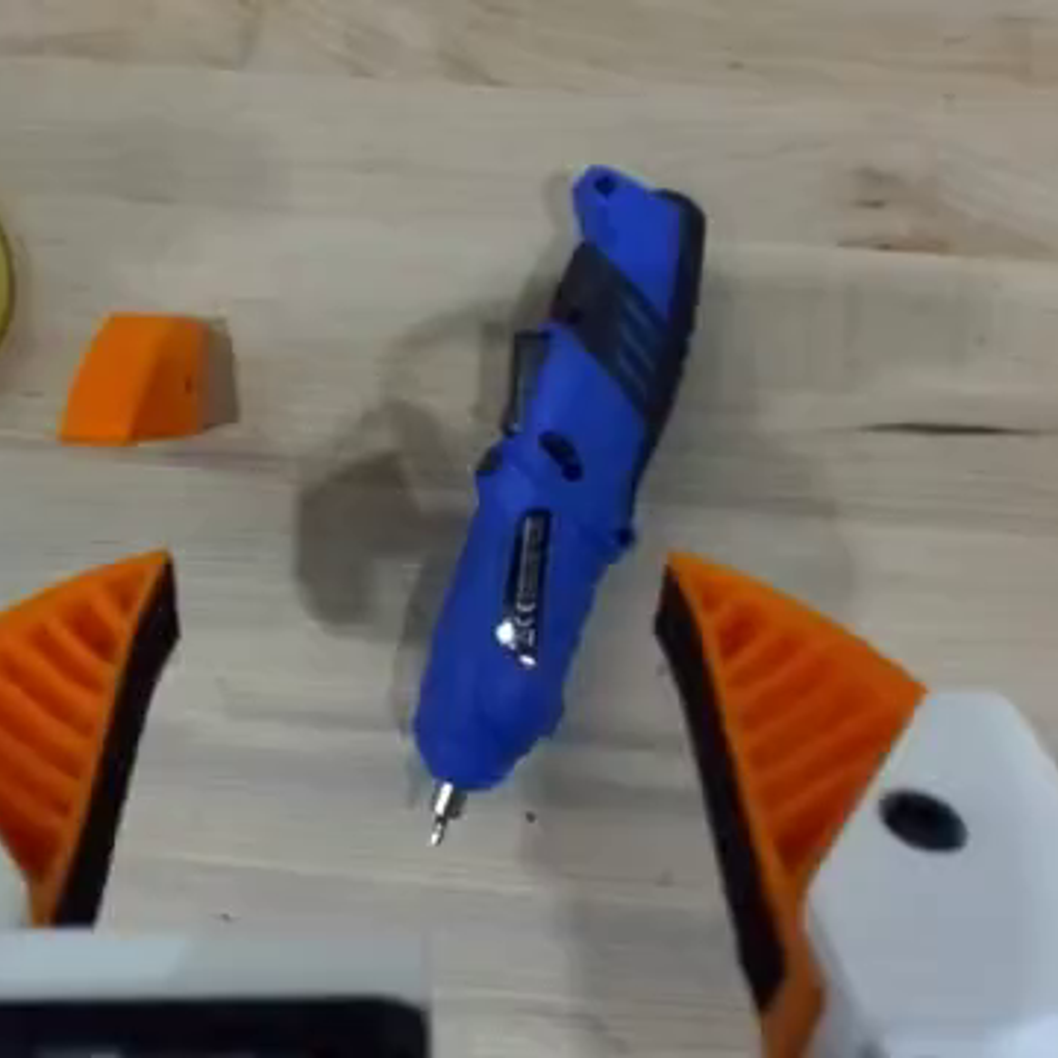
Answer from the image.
the screwdriver aperture needed - 54 mm
the screwdriver depth estimate - 343 mm
